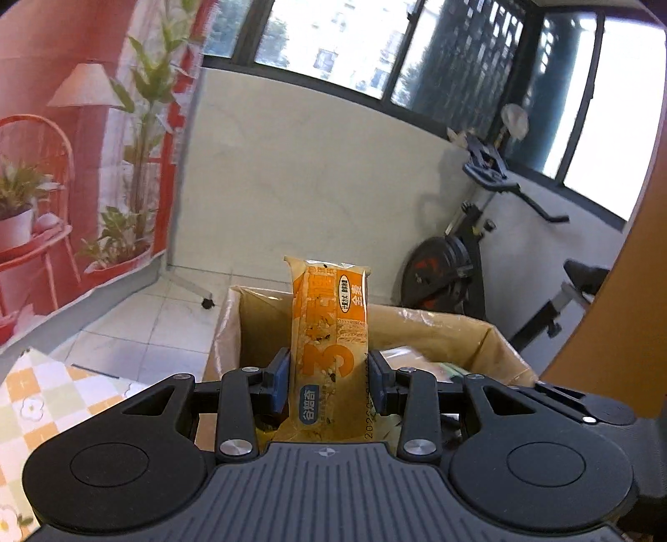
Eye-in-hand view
Q: Can the camera see the orange snack bar right now?
A: yes
Q: How far into the scene is the surface at (452,255), counting from the camera?
A: 1.31 metres
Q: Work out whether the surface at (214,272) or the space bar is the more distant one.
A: The camera can't see the space bar from here.
Q: Estimate how far the surface at (412,237) lies from the surface at (253,228) in the physical scene.
A: 0.84 metres
